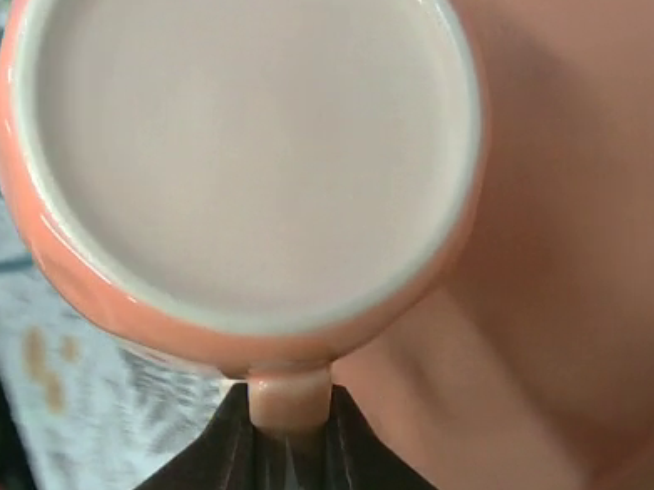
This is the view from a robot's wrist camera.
**Where along the depth axis is the surface at (278,368), counting from the camera (inches)?**
about 4.1 in

**Guess how far the surface at (67,450) is from the lens. (Unit: inches)**
about 15.9 in

**Which object lies further away from the lens, the surface at (89,335) or the surface at (586,248)?**
the surface at (89,335)

**please estimate depth for the surface at (268,261)
(Unit: inches)**
about 3.9 in

**Checking: how far is the surface at (383,66) from my camera right now (inches)?**
about 4.3 in

**does the camera sit more than 29 in from the surface at (148,442)**
no

**So how far is the surface at (383,66) from the surface at (268,261) (inches)?**
about 1.5 in

